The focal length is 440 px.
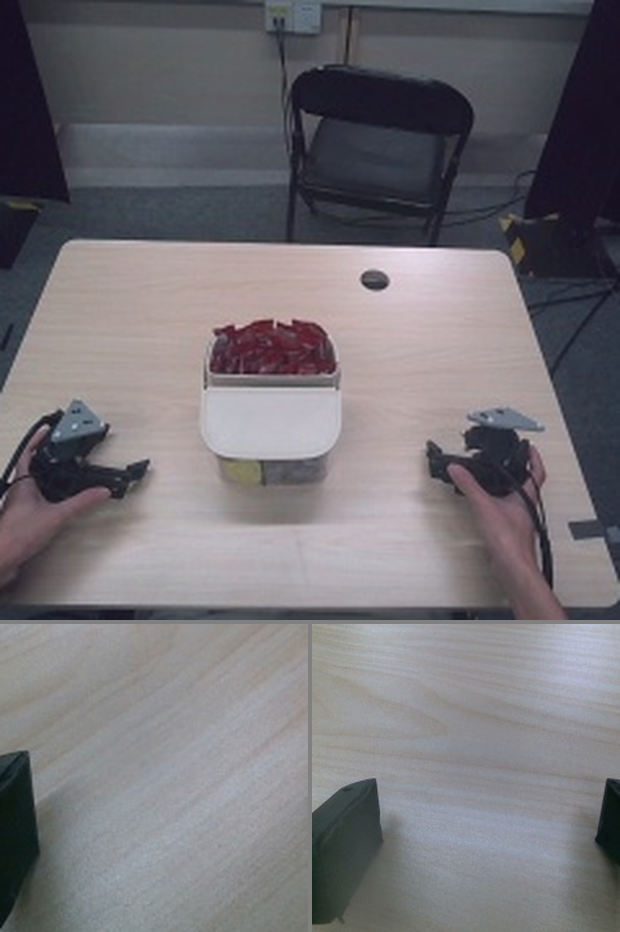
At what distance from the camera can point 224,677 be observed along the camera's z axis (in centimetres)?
12.4

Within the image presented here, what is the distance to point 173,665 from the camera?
12.6cm

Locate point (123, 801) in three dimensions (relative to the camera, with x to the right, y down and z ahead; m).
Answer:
(-0.007, 0.006, 0.108)

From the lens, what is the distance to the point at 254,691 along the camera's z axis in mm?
122

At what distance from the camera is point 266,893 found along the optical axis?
9.9cm

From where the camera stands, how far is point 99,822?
0.349ft

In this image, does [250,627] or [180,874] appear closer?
[180,874]

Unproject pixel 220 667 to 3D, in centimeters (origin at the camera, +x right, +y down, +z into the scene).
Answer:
(2.0, -3.3, 12.6)

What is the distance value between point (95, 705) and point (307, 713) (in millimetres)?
59

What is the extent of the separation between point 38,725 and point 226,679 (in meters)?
0.05

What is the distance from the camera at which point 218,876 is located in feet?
0.33

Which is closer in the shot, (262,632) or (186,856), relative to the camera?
(186,856)

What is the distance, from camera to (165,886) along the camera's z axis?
0.327 ft

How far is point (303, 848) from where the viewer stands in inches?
4.06

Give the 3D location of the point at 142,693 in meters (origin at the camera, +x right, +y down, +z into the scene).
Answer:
(-0.003, -0.024, 0.122)

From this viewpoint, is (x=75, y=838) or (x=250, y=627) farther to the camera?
(x=250, y=627)

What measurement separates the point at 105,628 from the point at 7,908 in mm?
89

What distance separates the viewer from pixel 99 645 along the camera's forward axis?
0.13m

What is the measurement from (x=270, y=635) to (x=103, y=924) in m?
0.10

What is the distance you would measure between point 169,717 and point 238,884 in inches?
1.85
